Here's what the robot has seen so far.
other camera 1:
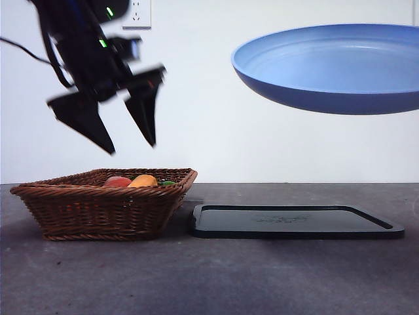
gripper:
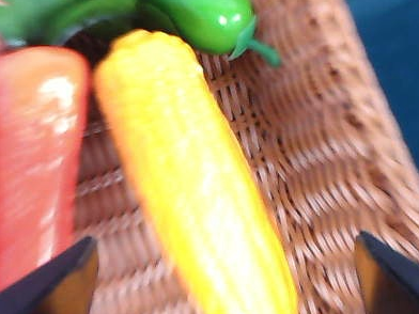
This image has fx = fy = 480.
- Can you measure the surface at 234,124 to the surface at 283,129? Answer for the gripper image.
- Close to 2.4 cm.
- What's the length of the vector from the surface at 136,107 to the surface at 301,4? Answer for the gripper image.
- Around 8.3 cm.
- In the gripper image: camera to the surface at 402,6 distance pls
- It's roughly 26.6 cm from the lens.
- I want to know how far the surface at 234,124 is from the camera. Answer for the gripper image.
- The surface at 234,124 sits about 23.4 cm away.
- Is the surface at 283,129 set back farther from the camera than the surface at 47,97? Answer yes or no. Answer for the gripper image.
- Yes.
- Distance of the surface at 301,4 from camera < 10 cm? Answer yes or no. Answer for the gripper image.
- No.
